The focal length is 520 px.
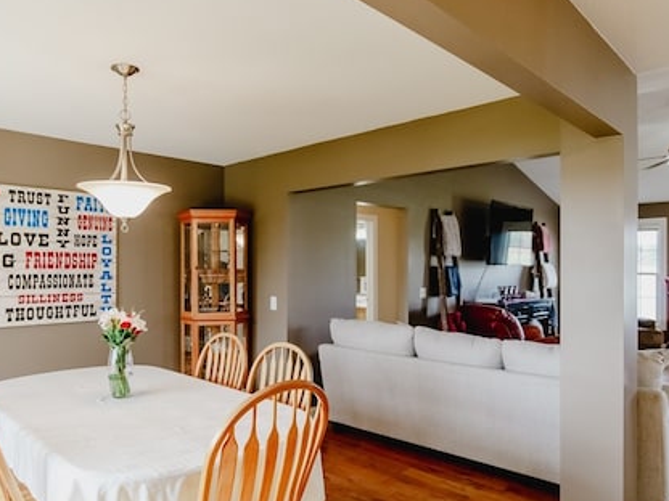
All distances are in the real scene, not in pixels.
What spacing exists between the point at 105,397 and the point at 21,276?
1.67 m

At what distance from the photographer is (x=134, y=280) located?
4.13m

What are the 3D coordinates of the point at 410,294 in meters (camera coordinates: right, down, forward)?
(0.87, 0.52, 6.13)

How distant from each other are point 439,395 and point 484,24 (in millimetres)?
2609

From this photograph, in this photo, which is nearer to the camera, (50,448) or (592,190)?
(50,448)

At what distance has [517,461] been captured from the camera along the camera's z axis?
322 centimetres

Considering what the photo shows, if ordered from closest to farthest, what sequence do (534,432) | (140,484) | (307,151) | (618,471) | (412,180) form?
1. (140,484)
2. (618,471)
3. (534,432)
4. (307,151)
5. (412,180)

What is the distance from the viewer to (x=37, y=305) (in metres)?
3.56

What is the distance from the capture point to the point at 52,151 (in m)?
3.70

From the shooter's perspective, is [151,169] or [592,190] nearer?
[592,190]

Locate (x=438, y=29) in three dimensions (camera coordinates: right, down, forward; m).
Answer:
(0.27, -0.59, 1.43)

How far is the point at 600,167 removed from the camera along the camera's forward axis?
2.61 m

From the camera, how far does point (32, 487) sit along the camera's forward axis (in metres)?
1.73

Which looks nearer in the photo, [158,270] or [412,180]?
[158,270]

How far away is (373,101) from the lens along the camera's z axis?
3.13 m

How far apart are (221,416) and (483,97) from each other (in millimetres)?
2256

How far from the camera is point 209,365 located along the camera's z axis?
3.13 meters

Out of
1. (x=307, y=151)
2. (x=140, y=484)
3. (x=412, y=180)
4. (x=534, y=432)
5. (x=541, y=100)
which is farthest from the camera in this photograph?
(x=412, y=180)

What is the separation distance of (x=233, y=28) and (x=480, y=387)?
8.30ft

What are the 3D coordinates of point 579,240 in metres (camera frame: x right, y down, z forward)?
(1.18, -0.05, 2.65)

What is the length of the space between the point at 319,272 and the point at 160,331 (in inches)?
58.7

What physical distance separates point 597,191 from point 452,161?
94 centimetres

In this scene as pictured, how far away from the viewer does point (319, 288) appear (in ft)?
15.5
